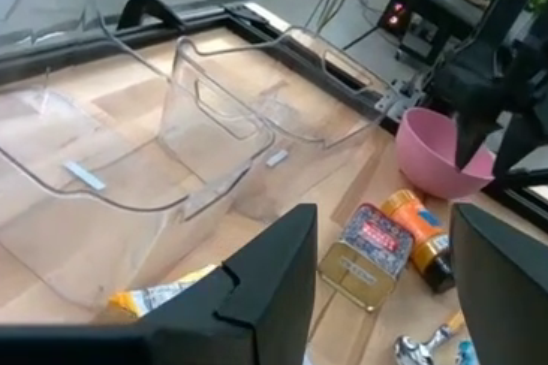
The black cap is located 40.8cm from the end effector's fingertips.
